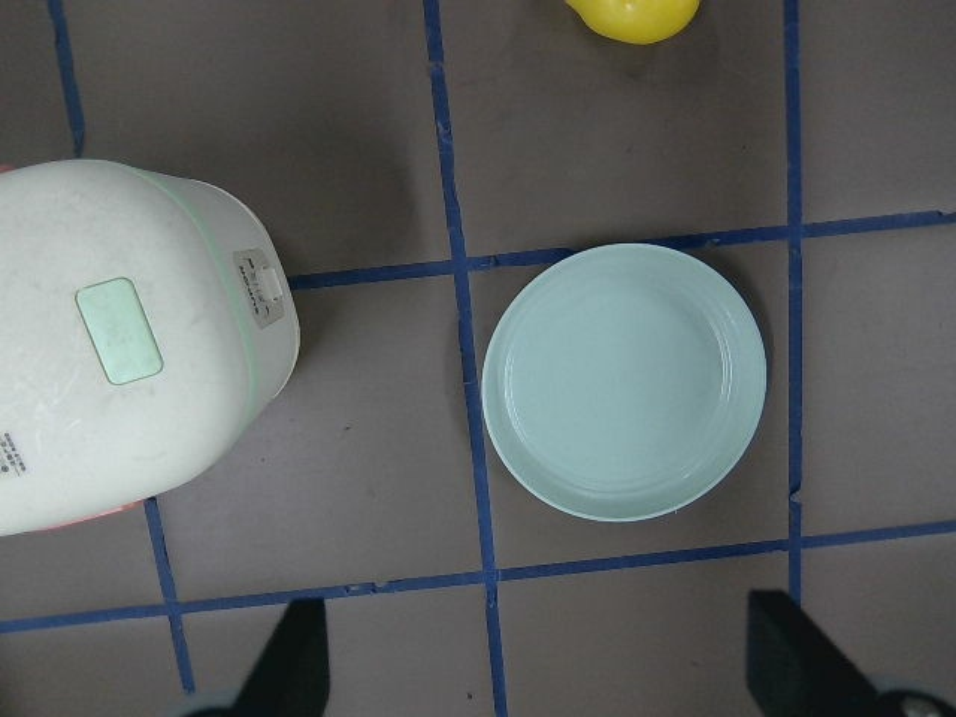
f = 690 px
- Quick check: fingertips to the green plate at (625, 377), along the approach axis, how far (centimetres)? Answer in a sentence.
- Moving straight along its axis, the tool tip reaches the level of the green plate after 34.5 cm.
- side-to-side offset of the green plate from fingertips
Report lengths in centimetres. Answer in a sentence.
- Taken left-right from the claw, the green plate is located 9.1 cm right.
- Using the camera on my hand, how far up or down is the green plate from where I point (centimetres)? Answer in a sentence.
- The up/down move of the end effector in its own frame that lines it up with the green plate is 1.3 cm up.
